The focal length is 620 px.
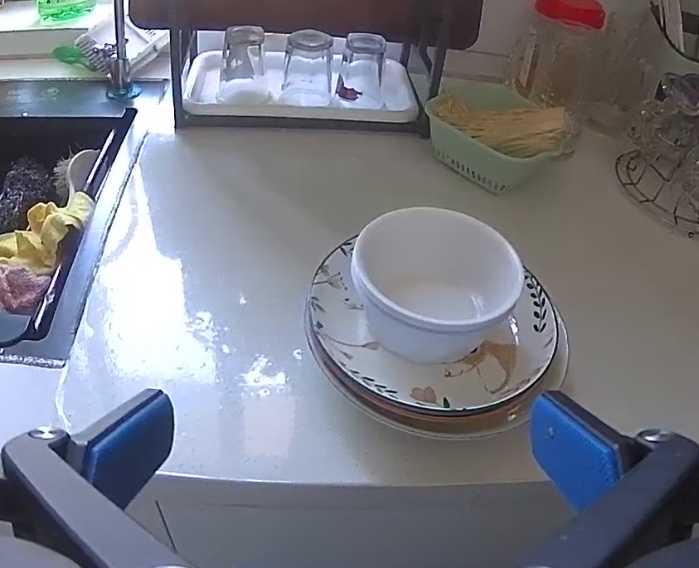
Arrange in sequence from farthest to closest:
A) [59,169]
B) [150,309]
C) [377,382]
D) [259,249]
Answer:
1. [59,169]
2. [259,249]
3. [150,309]
4. [377,382]

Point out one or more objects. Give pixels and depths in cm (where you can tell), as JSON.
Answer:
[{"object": "wire glass stand", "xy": [682, 173]}, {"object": "green basket", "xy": [496, 136], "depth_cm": 63.1}]

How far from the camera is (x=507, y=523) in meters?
0.447

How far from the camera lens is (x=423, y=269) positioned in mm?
481

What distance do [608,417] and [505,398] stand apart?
0.107 metres

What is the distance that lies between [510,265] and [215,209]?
28.7 cm

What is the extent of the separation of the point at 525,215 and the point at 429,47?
23.0 cm

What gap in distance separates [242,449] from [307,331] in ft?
0.317

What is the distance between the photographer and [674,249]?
626mm

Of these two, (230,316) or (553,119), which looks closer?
(230,316)

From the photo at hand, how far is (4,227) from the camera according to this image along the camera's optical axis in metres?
0.629

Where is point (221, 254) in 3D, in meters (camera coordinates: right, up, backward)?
(-0.112, 0.025, -0.540)

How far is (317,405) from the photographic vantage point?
44.1cm

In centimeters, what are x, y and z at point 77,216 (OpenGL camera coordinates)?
(-26.3, 6.3, -56.1)

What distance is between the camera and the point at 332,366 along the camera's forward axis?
42.0cm

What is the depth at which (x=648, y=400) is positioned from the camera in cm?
47.3

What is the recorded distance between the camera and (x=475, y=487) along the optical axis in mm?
411

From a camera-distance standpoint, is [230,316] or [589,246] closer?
[230,316]
